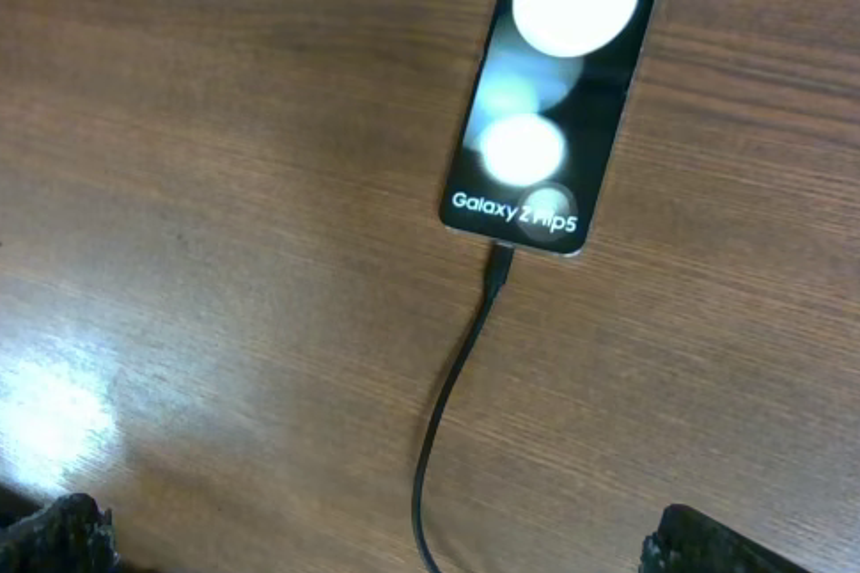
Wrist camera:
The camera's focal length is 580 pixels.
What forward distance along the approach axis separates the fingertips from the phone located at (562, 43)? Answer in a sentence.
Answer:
The forward offset of the phone located at (562, 43) from the gripper's fingertips along the tool axis is 227 mm.
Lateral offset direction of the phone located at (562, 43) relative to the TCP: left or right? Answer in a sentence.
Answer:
To line up with the phone located at (562, 43), the gripper must shift right.
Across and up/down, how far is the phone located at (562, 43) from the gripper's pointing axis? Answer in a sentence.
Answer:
The gripper should go 83 mm to the right and 77 mm up.
